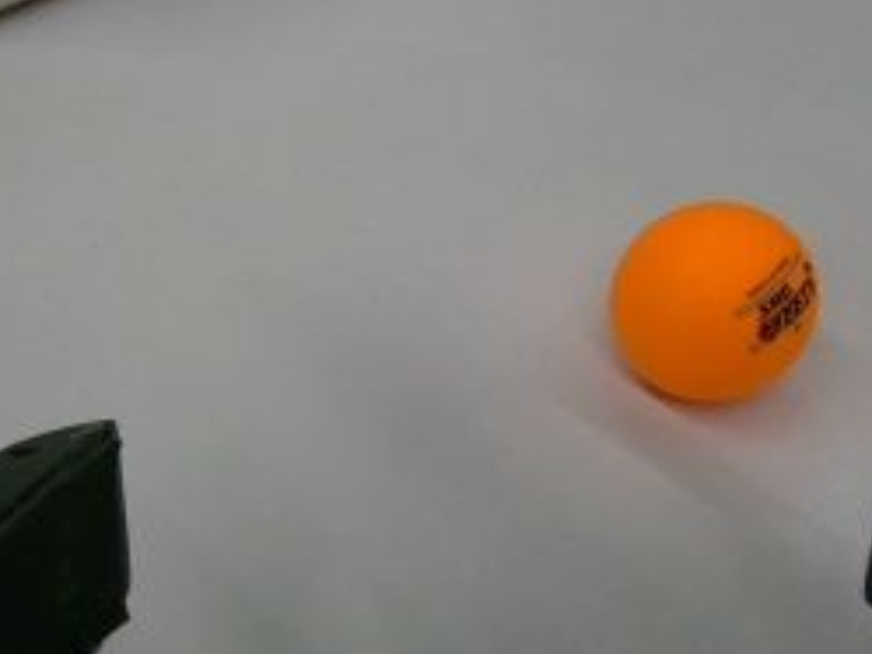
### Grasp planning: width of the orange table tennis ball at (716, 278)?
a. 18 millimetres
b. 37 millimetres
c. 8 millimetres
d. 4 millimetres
b

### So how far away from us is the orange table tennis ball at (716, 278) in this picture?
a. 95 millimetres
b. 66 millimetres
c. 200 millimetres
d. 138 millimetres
d

